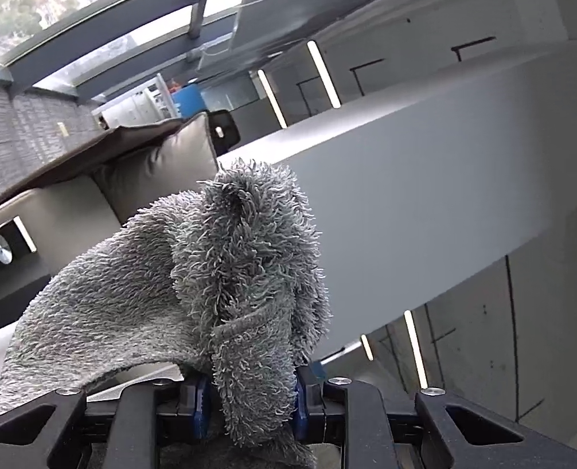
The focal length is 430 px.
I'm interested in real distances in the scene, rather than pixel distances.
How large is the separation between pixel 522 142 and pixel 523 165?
13.4 centimetres

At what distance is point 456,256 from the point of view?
2.16m

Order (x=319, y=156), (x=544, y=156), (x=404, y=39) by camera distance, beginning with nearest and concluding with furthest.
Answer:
(x=319, y=156)
(x=544, y=156)
(x=404, y=39)

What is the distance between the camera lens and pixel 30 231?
0.74 metres

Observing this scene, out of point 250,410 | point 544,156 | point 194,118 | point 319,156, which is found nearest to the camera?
point 250,410

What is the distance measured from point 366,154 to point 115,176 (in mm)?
1086

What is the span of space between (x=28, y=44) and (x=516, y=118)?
102.30 inches

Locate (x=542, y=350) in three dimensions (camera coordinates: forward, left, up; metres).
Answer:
(4.579, -3.222, -1.379)

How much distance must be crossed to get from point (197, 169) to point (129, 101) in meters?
3.15

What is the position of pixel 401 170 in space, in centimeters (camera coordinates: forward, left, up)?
(196.2, -52.9, 30.2)

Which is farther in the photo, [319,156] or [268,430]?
[319,156]

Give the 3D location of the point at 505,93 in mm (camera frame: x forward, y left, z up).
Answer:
(2081, -1209, 793)

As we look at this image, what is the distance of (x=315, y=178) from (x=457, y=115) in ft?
2.79

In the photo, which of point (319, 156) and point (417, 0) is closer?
point (319, 156)

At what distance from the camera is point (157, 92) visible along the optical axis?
4.05 metres

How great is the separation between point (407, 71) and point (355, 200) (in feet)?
14.30

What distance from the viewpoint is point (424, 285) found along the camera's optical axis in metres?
2.12

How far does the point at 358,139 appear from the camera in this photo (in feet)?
6.10

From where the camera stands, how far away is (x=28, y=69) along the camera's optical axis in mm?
1756

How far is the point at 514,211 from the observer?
2254 mm

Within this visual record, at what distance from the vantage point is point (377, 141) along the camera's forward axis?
1894 millimetres

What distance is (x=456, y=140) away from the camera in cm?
203.4

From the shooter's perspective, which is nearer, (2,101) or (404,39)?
(2,101)
